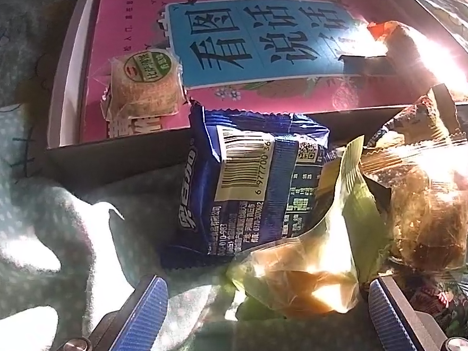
Question: teleop here, will the blue packet fit between the pads at 0.04 m open?
1: No 2: Yes
Answer: 1

Question: Depth reading at the blue packet?
1: 0.015 m 2: 0.030 m 3: 0.062 m 4: 0.126 m
Answer: 4

